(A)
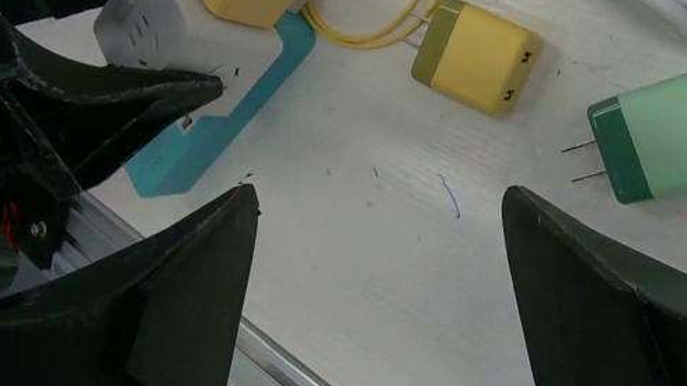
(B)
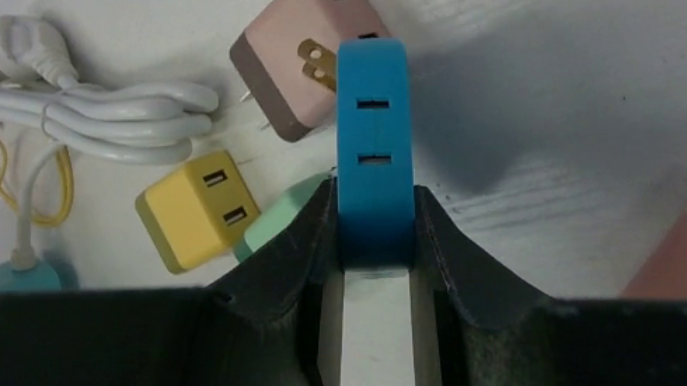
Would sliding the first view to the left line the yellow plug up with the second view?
yes
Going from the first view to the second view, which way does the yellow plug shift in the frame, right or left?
left
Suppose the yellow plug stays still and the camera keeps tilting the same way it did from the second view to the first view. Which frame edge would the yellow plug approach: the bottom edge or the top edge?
the top edge
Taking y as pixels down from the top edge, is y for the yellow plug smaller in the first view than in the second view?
yes
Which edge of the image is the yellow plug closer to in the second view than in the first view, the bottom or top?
bottom
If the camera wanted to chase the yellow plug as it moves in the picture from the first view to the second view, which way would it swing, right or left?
left
